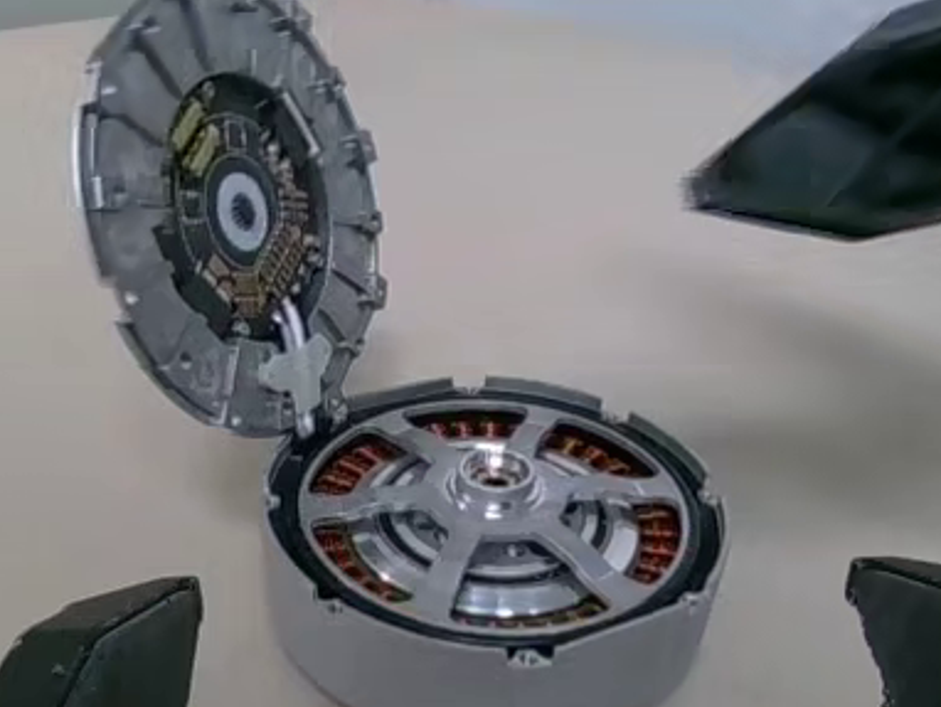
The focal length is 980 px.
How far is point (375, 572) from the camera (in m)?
0.17
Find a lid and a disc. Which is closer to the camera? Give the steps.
Lid: at (222, 156), depth ≈ 18.6 cm
Disc: at (496, 567), depth ≈ 16.5 cm
Depths: 16.5 < 18.6
Closer to the camera: disc
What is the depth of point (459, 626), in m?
0.15
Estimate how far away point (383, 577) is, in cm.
16.5
